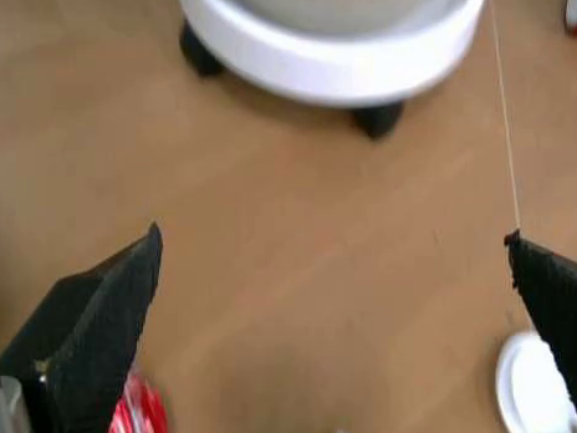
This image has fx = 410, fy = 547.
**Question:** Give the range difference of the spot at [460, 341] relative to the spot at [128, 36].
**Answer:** approximately -7.9 inches

